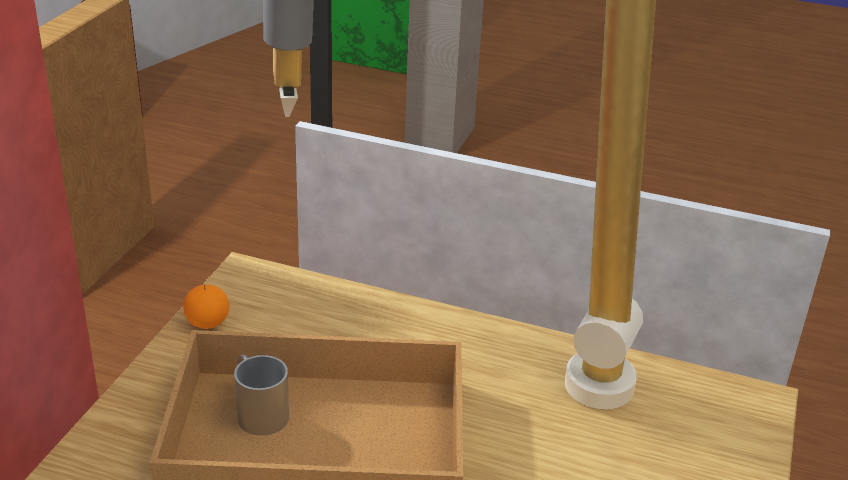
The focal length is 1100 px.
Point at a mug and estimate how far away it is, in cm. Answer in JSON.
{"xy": [261, 403], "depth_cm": 144.7}
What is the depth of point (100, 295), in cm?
324.0
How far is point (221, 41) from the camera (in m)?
4.81
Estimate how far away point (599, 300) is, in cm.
148.1
